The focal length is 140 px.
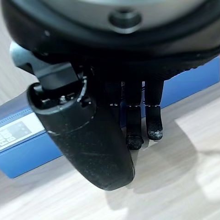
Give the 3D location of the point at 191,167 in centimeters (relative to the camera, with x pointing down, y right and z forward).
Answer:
(4.3, 6.2, 9.9)

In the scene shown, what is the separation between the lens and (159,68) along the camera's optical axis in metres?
0.067

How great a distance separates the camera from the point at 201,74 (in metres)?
0.170

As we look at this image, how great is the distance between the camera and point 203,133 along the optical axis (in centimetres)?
12.0

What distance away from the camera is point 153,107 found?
0.135 metres

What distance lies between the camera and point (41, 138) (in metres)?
0.172

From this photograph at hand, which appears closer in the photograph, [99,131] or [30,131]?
[99,131]

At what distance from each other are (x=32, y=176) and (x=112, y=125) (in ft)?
0.522

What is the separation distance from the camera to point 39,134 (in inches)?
6.66

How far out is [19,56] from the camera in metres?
0.060

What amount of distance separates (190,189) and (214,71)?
0.516ft

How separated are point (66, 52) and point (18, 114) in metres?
0.131

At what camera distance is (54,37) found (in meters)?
0.051

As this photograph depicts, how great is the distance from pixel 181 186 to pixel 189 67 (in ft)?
0.259

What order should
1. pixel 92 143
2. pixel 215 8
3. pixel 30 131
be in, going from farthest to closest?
1. pixel 30 131
2. pixel 92 143
3. pixel 215 8

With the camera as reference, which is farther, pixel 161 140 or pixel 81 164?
pixel 161 140

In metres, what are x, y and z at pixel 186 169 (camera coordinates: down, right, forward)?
(0.045, 0.058, 0.100)
